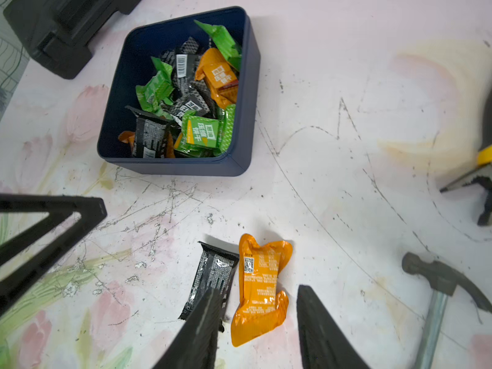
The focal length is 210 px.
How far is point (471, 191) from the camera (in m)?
0.20
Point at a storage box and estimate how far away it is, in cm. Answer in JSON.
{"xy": [157, 37], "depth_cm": 30.1}
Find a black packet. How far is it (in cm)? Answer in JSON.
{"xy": [216, 268], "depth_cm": 22.9}
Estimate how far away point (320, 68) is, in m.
0.27
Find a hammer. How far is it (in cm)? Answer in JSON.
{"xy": [442, 275], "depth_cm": 17.6}
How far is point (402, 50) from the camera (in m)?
0.25
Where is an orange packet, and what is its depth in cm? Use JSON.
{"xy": [259, 314], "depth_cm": 20.0}
